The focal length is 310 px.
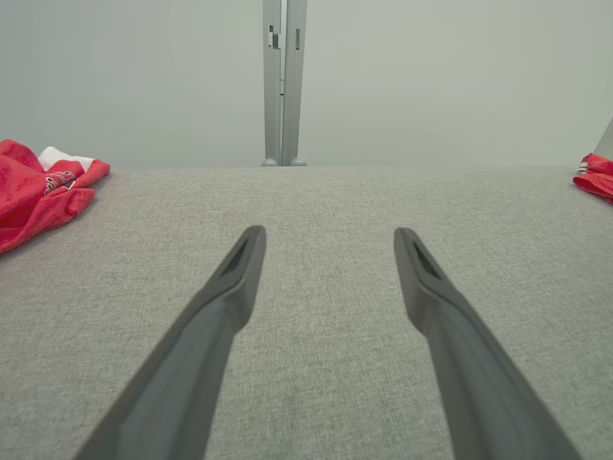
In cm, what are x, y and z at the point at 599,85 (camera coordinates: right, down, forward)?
(78.6, -38.6, 75.8)

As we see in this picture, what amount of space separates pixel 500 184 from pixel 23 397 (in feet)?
1.55

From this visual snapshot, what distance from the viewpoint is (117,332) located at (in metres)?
0.18

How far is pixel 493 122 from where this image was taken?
767mm

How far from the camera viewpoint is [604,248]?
0.905ft

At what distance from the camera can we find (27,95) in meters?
0.54

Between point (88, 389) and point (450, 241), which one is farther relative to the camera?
point (450, 241)

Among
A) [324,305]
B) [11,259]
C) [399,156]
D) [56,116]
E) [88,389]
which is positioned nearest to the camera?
[88,389]

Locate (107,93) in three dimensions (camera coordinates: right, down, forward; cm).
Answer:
(-36.7, -25.2, 56.8)

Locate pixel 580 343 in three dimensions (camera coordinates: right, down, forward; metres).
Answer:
(0.178, 0.074, 0.191)

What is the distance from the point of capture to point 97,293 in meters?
0.20

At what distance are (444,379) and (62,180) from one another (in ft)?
1.07

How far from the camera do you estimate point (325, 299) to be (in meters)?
0.21

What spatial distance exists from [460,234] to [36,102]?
28.57 inches

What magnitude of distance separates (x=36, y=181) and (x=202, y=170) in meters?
0.16

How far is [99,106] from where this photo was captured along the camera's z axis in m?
0.58

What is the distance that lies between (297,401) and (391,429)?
4.7cm

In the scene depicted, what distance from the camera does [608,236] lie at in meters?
0.29

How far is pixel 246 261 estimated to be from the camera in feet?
0.29

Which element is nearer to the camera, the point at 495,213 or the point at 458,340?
the point at 458,340

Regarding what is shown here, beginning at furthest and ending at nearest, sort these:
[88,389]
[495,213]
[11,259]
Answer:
1. [495,213]
2. [11,259]
3. [88,389]

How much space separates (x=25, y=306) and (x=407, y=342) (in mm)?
234

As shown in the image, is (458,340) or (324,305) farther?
(324,305)
